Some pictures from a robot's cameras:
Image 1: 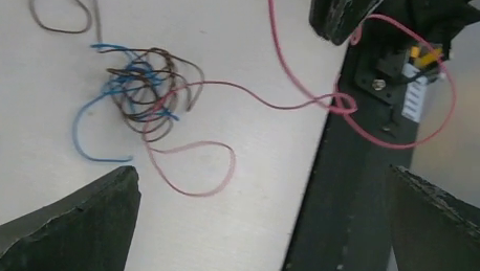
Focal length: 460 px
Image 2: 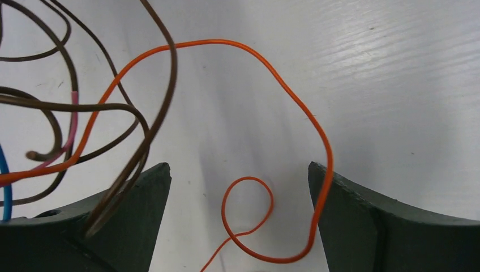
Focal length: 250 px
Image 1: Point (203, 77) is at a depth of forty-six centimetres.
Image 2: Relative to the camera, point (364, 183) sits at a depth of fourteen centimetres.
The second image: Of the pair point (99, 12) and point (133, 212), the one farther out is point (99, 12).
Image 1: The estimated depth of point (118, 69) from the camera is forty-three centimetres.
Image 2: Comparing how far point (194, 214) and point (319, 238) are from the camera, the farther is point (194, 214).
